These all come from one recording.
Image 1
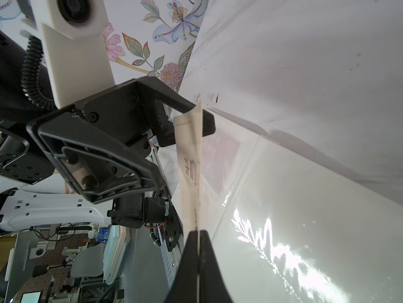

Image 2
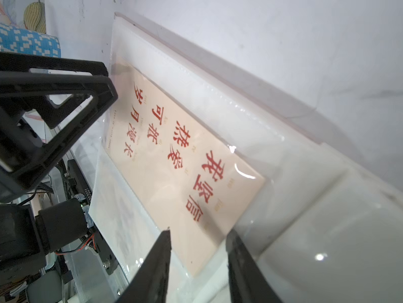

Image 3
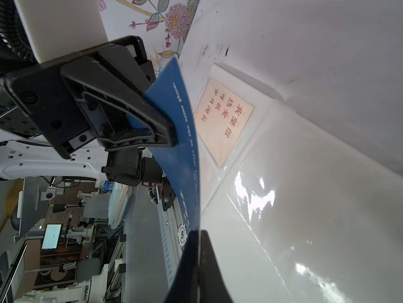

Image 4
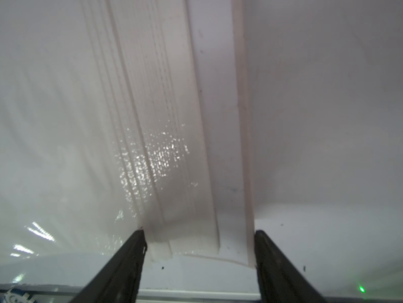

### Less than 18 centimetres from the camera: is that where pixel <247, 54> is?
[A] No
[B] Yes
B

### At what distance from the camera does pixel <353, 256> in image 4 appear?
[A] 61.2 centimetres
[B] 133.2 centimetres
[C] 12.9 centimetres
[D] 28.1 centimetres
C

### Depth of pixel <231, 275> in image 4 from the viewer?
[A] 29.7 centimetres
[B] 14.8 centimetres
B

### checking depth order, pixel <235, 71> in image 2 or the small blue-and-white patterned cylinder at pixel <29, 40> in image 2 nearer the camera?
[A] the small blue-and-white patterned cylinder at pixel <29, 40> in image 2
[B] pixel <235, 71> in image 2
B

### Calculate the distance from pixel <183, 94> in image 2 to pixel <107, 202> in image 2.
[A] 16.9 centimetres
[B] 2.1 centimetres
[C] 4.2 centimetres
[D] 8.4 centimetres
A

